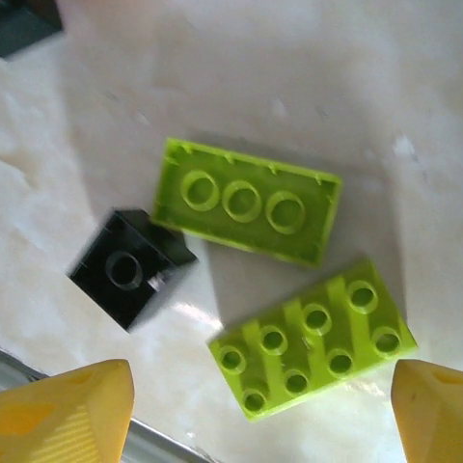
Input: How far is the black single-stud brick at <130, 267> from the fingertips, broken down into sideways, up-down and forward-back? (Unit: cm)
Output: 4.7 left, 0.3 up and 4.9 forward
